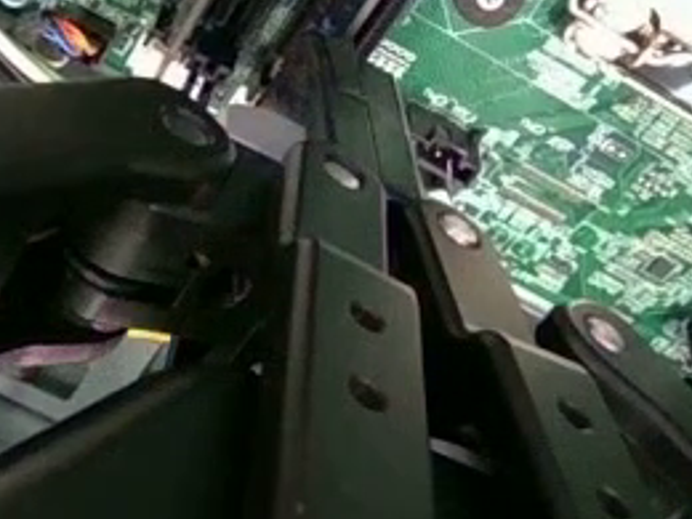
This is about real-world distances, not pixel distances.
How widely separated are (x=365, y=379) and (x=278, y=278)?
0.02m

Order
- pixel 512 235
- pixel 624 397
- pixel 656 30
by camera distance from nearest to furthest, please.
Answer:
pixel 624 397 → pixel 656 30 → pixel 512 235

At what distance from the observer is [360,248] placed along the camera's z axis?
11.3cm

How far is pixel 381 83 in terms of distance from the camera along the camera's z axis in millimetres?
161

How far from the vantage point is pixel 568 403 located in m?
0.10

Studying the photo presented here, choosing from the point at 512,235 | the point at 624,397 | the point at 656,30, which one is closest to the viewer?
the point at 624,397

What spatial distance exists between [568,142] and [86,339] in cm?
11.5

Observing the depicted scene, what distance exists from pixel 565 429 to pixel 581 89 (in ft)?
0.36

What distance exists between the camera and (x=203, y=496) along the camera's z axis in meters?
0.08

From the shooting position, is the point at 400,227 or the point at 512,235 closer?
the point at 400,227

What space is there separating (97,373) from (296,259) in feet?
0.57

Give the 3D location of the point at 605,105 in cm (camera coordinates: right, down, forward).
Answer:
(4.8, -2.9, 19.8)

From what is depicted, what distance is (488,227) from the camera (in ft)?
0.71

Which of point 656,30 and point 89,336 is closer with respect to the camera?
point 89,336

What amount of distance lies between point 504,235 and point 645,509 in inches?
5.01

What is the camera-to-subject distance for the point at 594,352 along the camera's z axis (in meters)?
0.12

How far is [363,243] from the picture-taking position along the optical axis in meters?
0.12

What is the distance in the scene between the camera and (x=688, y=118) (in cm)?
19.5

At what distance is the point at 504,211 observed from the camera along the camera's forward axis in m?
0.21

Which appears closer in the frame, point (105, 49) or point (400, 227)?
point (400, 227)

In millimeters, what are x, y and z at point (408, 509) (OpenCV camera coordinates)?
(4, 18, 78)

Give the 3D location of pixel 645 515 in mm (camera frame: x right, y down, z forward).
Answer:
(25, 21, 91)

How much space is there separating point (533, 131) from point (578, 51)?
1.9cm
